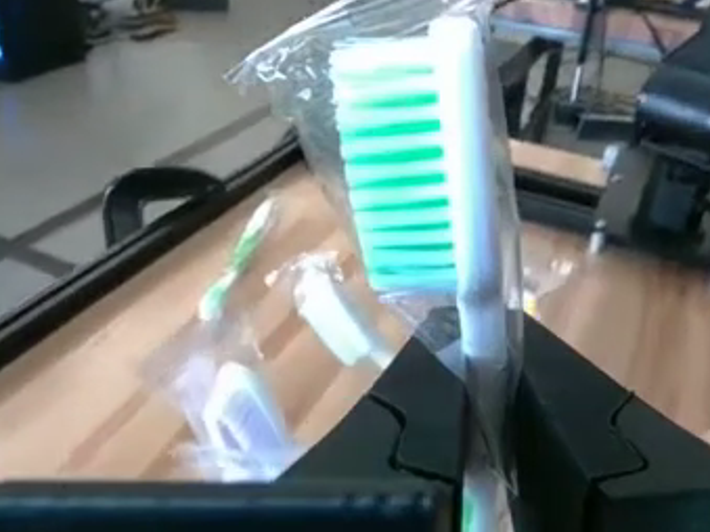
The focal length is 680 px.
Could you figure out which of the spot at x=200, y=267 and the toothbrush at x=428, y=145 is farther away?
The spot at x=200, y=267.
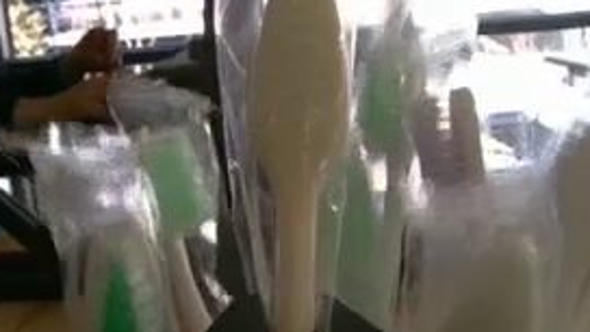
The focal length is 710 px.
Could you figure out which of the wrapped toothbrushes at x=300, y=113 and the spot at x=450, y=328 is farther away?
The spot at x=450, y=328.
